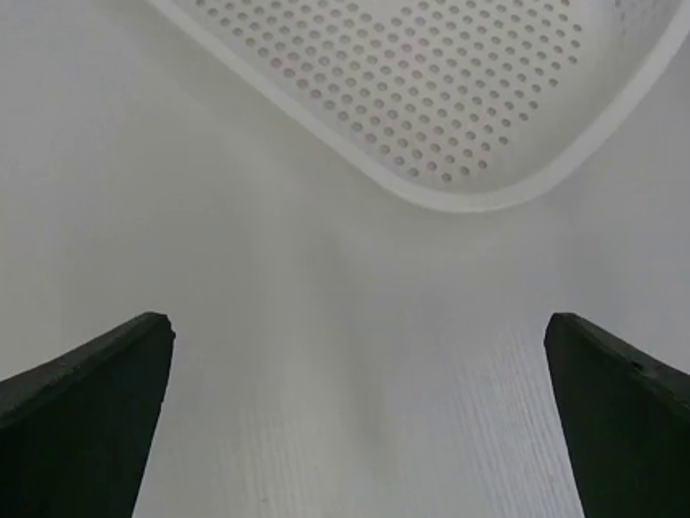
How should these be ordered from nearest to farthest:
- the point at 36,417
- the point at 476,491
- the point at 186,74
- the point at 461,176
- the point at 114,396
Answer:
the point at 36,417 < the point at 114,396 < the point at 476,491 < the point at 461,176 < the point at 186,74

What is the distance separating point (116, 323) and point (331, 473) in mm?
158

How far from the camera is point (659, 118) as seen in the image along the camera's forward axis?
402 millimetres

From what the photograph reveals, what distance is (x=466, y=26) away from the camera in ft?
1.374

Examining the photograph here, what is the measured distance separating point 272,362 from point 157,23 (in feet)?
0.804

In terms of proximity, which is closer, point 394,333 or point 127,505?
point 127,505

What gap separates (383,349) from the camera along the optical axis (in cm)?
38.3

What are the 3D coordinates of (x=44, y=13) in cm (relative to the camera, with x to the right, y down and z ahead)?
(-21.0, -17.1, 44.6)

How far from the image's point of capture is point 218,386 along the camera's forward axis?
15.15 inches

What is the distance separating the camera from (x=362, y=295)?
1.280 feet

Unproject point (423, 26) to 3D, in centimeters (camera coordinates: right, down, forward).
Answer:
(5.3, -15.6, 42.1)

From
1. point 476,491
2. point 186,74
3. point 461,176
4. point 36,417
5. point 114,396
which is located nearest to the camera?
point 36,417

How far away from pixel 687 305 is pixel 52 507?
0.375 m

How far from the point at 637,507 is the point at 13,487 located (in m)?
0.092

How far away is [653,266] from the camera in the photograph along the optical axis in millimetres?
382

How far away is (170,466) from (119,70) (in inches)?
10.18

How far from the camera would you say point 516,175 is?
0.388m

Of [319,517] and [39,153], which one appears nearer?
[319,517]

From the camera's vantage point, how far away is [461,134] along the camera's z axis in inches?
15.88

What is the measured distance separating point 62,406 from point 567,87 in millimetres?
383

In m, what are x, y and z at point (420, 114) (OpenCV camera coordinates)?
(0.049, -0.093, 0.408)

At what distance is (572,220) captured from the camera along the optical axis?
0.391 metres

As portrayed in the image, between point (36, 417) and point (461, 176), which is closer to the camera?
point (36, 417)
